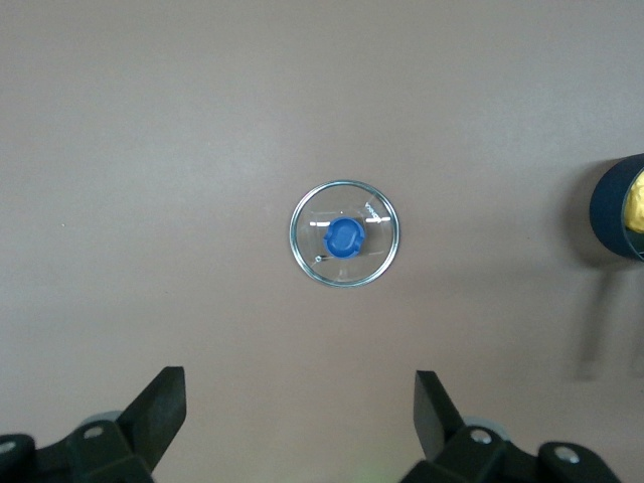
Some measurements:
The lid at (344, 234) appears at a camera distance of 22.6 inches.
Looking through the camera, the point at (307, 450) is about 27.0 inches away.
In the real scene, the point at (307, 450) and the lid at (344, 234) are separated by 15.7 inches, point to point.
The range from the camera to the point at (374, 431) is 26.5 inches.
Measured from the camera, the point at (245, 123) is 24.1 inches away.
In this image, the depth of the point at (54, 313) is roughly 26.8 inches.
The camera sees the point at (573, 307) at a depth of 24.4 inches.
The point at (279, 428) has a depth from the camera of 26.9 inches.
